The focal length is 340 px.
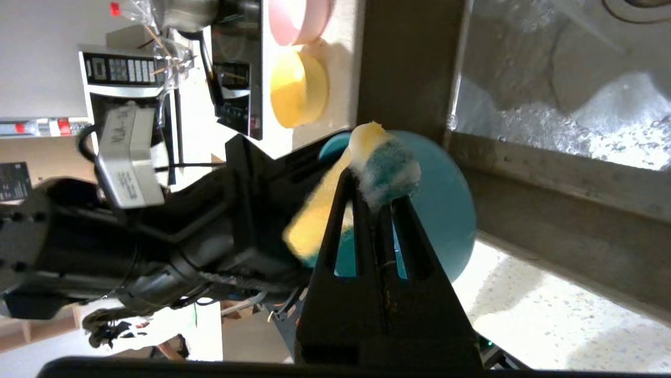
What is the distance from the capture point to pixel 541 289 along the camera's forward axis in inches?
11.46

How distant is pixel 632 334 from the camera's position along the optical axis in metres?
0.24

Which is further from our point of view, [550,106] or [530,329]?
[550,106]

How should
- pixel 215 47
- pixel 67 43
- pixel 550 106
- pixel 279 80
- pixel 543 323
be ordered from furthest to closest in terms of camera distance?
1. pixel 67 43
2. pixel 215 47
3. pixel 279 80
4. pixel 550 106
5. pixel 543 323

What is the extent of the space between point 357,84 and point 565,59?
0.886 ft

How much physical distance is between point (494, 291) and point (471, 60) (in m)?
0.38

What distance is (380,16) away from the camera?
18.36 inches

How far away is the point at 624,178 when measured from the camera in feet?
1.27

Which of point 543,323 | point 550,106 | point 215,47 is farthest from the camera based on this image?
point 215,47

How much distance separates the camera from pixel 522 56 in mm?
474

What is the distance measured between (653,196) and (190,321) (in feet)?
5.55

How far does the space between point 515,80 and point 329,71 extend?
0.27 metres

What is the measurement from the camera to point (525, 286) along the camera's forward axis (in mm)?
302

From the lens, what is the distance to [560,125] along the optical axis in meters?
0.44

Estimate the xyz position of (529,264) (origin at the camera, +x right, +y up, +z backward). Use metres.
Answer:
(0.171, -0.065, -0.296)

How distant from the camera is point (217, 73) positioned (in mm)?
887

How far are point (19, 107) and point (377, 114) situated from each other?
1386mm

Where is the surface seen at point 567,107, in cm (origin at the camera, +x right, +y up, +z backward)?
(30.2, 10.7, -43.4)

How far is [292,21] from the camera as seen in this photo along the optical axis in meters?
0.56

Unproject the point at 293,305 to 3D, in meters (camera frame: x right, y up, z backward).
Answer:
(-0.082, -0.228, -0.672)

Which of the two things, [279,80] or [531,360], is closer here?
[531,360]

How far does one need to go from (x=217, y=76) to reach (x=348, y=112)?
1.832 feet

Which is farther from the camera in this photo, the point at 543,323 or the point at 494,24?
the point at 494,24
